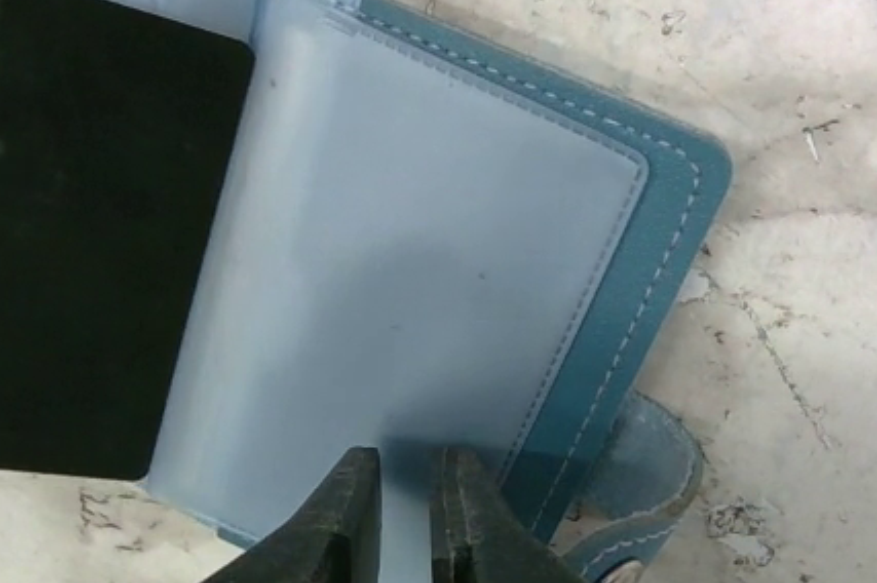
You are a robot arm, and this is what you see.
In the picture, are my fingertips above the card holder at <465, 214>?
no

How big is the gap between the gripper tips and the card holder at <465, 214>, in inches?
1.7in

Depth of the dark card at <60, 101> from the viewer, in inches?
5.1in

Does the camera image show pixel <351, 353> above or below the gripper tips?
above

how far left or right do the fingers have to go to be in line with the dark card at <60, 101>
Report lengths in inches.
2.0in to the left

